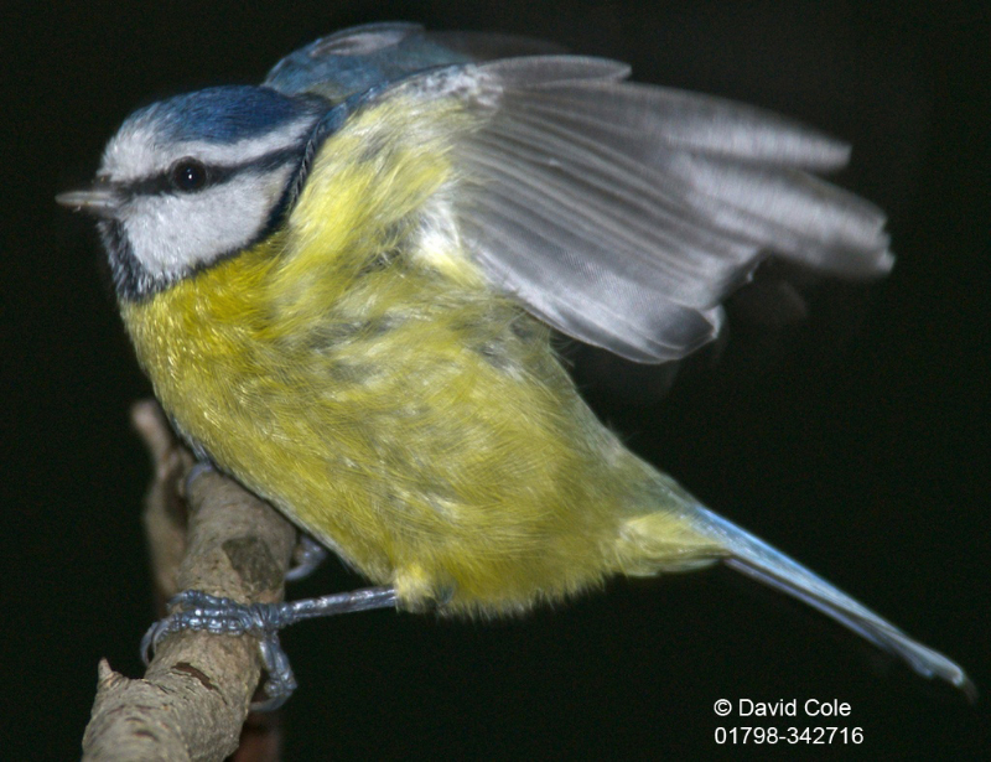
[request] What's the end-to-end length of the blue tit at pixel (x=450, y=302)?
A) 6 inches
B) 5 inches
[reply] B
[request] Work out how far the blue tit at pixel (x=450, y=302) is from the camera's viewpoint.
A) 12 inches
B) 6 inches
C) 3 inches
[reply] B
